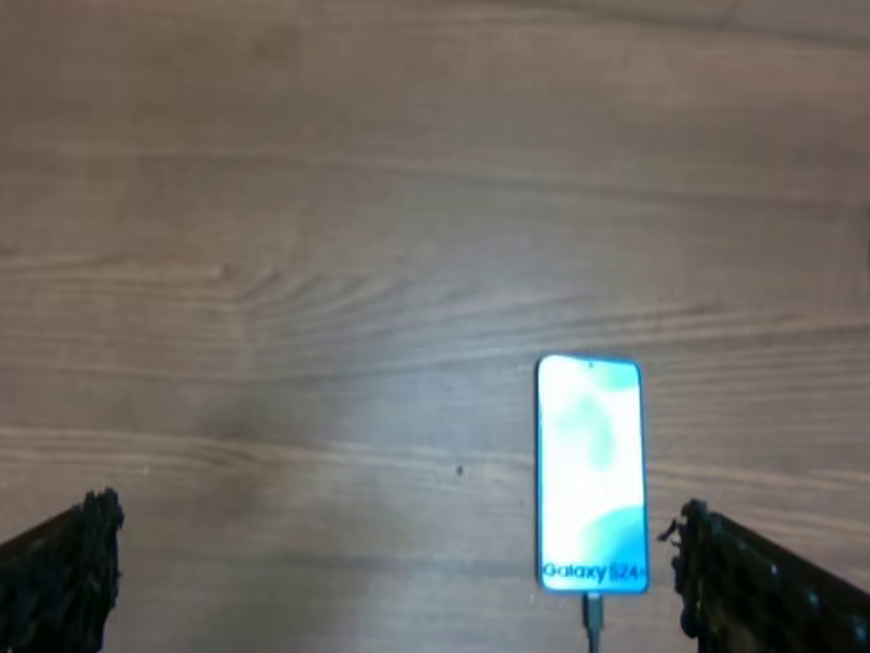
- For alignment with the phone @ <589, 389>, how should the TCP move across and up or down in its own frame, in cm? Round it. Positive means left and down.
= (-13, 15)
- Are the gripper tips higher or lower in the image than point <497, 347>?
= lower
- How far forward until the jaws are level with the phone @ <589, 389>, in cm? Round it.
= 29
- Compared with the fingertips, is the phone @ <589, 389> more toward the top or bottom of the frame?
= top
